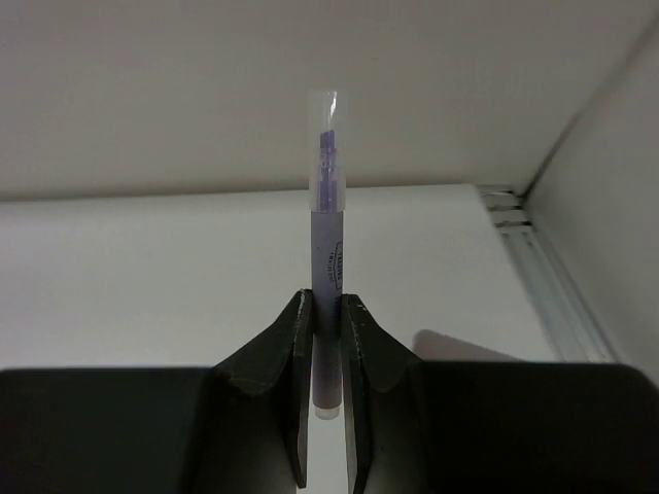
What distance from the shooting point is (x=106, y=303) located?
1.399 ft

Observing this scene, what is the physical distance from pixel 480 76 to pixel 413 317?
27.7 centimetres

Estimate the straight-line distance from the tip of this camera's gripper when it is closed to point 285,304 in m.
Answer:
0.30

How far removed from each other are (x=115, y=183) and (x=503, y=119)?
0.49 m

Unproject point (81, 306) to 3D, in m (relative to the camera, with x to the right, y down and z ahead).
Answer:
(-0.256, 0.064, 0.421)

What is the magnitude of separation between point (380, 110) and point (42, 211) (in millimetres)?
422

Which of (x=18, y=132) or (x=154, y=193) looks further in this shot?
(x=154, y=193)

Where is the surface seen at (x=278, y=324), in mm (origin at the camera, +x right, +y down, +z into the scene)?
(-13, 21, 110)

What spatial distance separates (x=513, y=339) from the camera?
1.463 ft

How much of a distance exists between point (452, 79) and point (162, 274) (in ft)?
1.27

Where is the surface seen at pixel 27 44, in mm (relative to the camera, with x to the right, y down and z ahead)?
(-262, -176, 352)

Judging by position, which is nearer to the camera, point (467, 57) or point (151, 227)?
point (467, 57)

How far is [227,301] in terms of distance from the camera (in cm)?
44.1

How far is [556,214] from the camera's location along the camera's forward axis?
1.891 ft

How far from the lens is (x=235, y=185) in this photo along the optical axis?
1.750 ft

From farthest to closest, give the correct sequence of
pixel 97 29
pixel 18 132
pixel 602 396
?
pixel 18 132 → pixel 97 29 → pixel 602 396

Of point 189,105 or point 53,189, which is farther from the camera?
point 53,189

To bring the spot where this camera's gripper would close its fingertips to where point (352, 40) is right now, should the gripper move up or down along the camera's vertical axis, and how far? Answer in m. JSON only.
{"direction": "up", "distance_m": 0.219}

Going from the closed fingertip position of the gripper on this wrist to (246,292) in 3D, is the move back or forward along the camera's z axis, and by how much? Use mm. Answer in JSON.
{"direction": "forward", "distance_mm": 300}

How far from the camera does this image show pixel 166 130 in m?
0.45

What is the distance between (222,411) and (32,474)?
0.02 metres

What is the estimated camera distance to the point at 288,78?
417mm

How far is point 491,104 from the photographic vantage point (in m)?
0.48

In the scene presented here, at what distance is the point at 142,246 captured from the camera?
47.1cm

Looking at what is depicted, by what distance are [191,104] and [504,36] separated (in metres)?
0.33

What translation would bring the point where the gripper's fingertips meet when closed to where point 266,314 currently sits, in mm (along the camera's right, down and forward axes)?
(-64, 53, 287)

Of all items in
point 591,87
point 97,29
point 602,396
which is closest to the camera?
point 602,396
